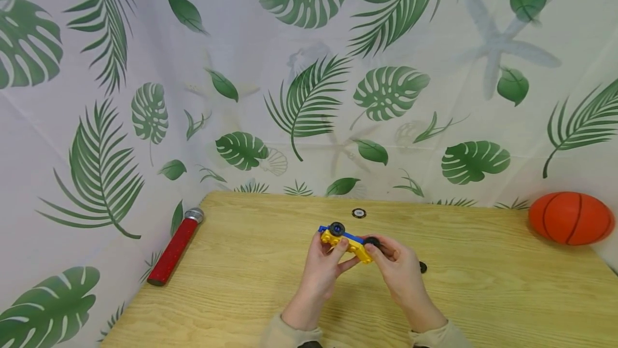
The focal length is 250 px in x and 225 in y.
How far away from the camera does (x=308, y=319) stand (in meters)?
0.368

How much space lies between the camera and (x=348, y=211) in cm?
70.8

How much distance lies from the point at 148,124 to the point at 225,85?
0.608 ft

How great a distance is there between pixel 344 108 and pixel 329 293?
418 millimetres

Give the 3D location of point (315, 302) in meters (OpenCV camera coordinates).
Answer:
(0.022, 0.214, 0.375)

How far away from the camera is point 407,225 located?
65.9 centimetres

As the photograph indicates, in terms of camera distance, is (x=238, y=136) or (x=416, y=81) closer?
(x=416, y=81)

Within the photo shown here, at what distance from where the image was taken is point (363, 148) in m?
0.641

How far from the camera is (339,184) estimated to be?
2.393 ft

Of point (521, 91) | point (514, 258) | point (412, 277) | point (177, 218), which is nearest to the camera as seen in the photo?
point (412, 277)

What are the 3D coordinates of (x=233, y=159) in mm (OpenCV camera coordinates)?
(-198, -44, 732)

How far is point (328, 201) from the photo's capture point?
29.45 inches

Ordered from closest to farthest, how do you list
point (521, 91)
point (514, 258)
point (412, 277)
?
point (412, 277) → point (521, 91) → point (514, 258)

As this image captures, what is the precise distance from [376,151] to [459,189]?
0.258 m

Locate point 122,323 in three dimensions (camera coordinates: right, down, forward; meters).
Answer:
(-0.354, 0.330, 0.496)

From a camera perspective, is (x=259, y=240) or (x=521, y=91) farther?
(x=259, y=240)

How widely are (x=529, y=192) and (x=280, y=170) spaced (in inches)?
25.49

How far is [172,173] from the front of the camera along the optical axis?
621 mm

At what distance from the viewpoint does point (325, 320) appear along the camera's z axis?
475 mm

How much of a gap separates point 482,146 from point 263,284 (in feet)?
1.983

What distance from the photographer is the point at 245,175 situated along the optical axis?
30.21 inches

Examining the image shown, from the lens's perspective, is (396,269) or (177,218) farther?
(177,218)

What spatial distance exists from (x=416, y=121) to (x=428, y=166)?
0.146m
